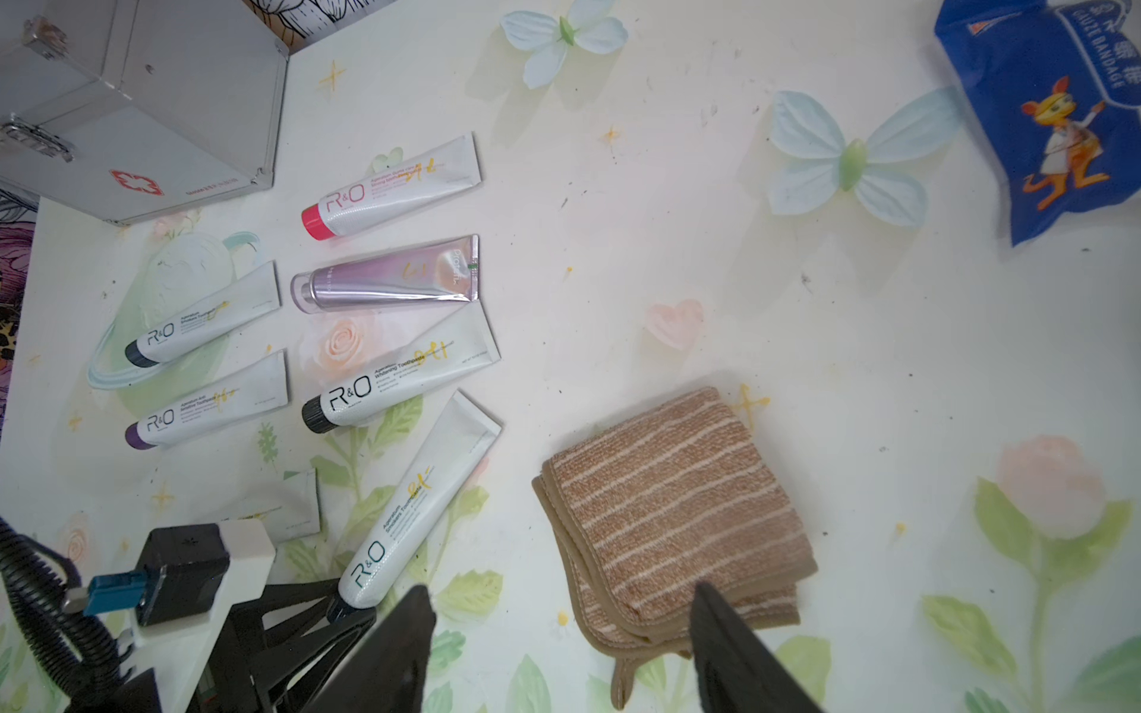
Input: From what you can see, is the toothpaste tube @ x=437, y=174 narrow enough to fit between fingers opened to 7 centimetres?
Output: Yes
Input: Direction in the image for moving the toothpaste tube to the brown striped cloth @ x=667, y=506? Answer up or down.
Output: down
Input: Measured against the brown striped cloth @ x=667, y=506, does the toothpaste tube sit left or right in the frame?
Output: left
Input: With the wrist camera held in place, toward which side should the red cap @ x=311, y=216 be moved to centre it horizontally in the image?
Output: right
